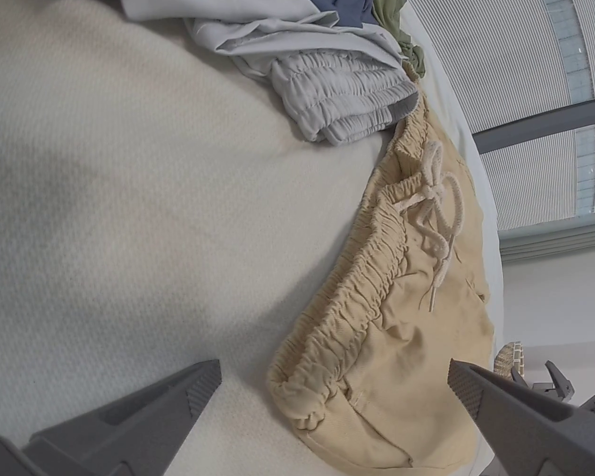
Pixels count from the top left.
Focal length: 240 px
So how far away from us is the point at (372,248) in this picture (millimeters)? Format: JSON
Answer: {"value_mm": 119}
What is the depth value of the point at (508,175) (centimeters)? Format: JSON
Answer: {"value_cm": 126.7}
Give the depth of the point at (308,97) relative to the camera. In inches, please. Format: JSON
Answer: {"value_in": 4.3}
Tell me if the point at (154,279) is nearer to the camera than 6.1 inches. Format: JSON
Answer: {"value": true}
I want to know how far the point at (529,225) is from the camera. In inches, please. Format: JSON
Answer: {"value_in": 54.7}
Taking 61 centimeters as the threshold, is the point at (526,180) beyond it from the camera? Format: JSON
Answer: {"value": true}
